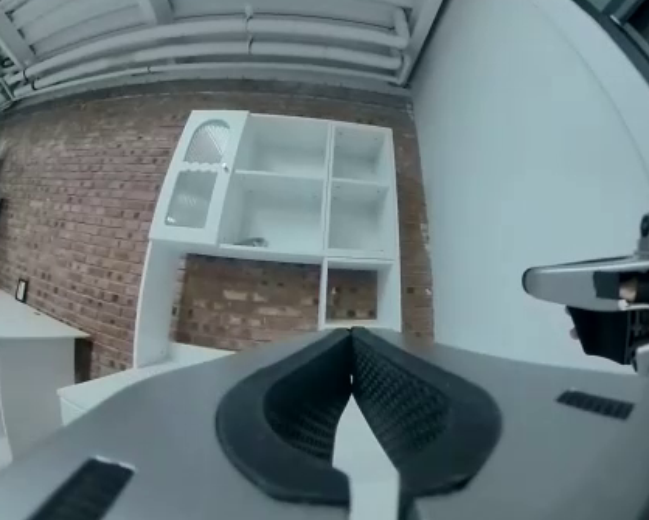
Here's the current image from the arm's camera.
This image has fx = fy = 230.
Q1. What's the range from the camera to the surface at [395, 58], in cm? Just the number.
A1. 114.5

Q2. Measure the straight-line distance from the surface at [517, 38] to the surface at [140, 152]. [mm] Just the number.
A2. 2120

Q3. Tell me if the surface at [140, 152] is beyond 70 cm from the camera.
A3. yep

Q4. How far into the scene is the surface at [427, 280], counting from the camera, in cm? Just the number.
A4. 123.9

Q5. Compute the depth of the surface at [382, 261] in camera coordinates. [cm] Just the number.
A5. 91.3

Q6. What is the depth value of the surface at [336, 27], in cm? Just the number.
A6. 96.7

